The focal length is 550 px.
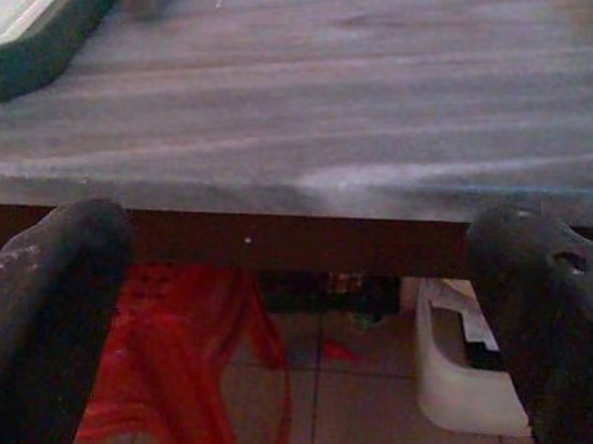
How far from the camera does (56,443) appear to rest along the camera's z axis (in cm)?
6.9

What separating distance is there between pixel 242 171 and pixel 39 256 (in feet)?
0.397

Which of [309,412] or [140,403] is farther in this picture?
[309,412]

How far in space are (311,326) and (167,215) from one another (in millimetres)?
782

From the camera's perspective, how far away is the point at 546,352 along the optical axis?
78mm

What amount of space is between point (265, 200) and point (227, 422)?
43.3 centimetres

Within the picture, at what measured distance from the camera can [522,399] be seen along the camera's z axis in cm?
8.6

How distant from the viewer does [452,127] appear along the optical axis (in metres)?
0.201

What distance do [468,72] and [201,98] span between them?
11.3 centimetres

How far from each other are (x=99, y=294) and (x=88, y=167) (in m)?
0.124

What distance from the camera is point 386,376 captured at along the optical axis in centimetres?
89.6

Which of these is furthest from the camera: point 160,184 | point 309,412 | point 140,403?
point 309,412

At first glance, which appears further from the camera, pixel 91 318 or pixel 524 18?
pixel 524 18

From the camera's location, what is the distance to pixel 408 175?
18.3 centimetres

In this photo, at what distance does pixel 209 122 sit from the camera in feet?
0.693

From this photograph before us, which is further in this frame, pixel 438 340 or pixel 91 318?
pixel 438 340

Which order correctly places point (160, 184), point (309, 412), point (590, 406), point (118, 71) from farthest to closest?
point (309, 412), point (118, 71), point (160, 184), point (590, 406)

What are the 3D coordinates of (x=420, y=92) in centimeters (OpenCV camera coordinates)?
(5.0, -5.2, 21.8)

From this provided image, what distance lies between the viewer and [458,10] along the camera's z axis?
27.0 centimetres

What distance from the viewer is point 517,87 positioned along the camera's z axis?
0.218 metres

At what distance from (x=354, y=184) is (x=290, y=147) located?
0.030 metres

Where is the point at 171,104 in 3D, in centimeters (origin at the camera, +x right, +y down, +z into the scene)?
(-5.2, -4.9, 22.1)

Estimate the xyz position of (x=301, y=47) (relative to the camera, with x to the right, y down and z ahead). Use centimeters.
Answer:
(0.2, -8.2, 25.0)
